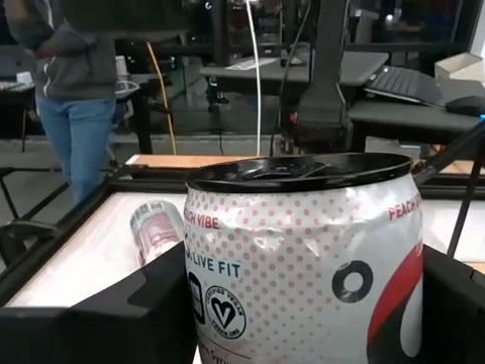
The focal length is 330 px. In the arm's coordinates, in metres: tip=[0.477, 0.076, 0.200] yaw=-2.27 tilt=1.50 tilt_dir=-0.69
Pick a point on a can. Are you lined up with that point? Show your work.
Can: pixel (304, 228)
Spot straight below the gripper: (289, 242)
Offset right in the picture: about -0.001 m
Offset up in the picture: about -0.043 m (measured in the arm's xy plane; from this camera angle, the point appears above the landing spot)
Picture right, in the arm's axes = (cos(yaw), sin(yaw)) = (cos(-2.27), sin(-2.27)) = (-0.644, -0.765)
Picture up, in the arm's axes = (-sin(yaw), cos(yaw)) = (0.765, -0.644)
Move = offset right * picture right + offset up * picture up = -0.001 * (-0.644, -0.765) + (-0.043) * (0.765, -0.644) = (-0.032, 0.028) m
Goal = tip + move = (0.477, 0.076) + (-0.032, 0.028) = (0.445, 0.104) m
Distance to move = sqrt((-0.032)^2 + 0.028^2) = 0.043 m
Lined up (within 0.02 m)? 0.043 >= 0.02, so no
